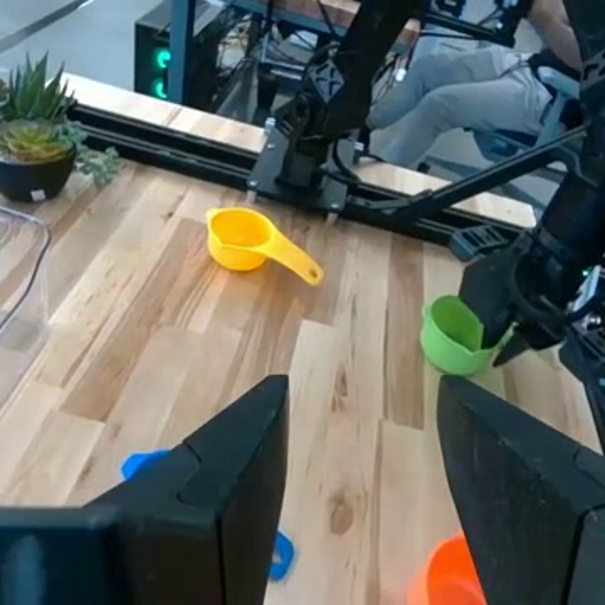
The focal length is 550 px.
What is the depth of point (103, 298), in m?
0.525
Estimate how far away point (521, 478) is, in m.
0.072
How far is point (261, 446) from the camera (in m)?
0.075
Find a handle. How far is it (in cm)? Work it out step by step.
Pixel: (281, 251)
Opposite edges: (269, 241), (322, 277)
Size in pixels = √((322 − 269)² + (277 − 241)²) = 64 px
Real size ≈ 6.8 cm
Distance = focal length × real size ÷ size in pixels = 550 × 6.8 ÷ 64 = 58.4 cm
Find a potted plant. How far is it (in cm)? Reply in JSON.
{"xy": [27, 148], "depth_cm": 55.0}
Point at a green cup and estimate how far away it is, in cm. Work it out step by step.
Pixel: (449, 338)
Opposite edges: (424, 313), (486, 364)
Size in pixels = √((486 − 424)² + (364 − 313)²) = 80 px
Real size ≈ 7.9 cm
Distance = focal length × real size ÷ size in pixels = 550 × 7.9 ÷ 80 = 54.3 cm
